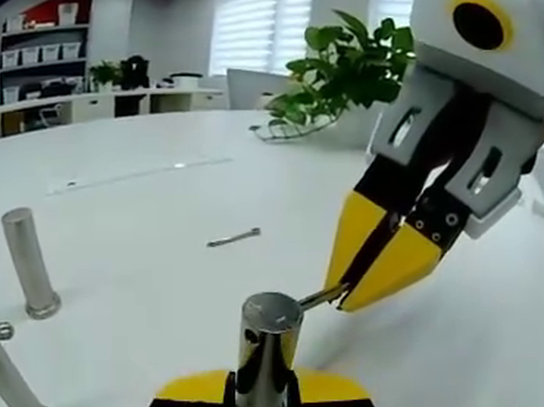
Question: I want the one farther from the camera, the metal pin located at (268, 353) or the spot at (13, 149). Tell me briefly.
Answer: The farther one is the spot at (13, 149).

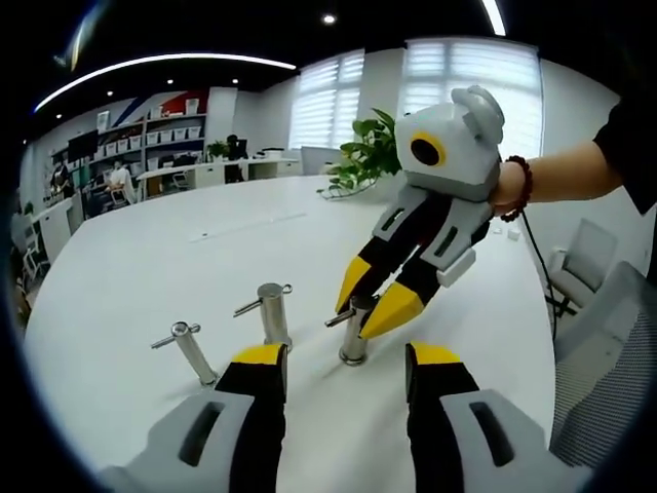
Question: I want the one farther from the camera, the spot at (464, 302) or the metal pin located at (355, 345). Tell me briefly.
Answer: The farther one is the spot at (464, 302).

